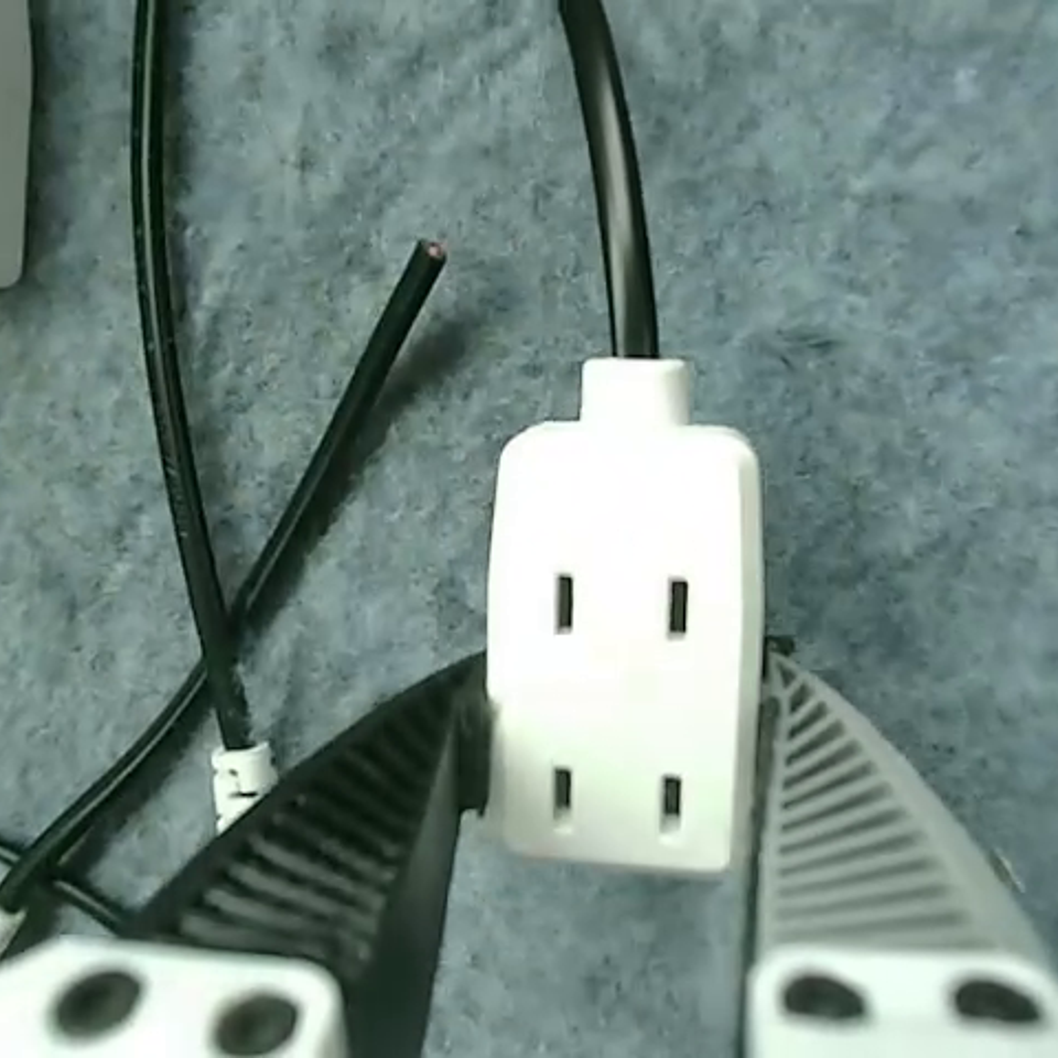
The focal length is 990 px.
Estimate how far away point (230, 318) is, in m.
0.149
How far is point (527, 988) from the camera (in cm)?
15.6
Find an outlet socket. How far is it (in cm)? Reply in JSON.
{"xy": [624, 563], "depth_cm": 10.6}
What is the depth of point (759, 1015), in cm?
7.1
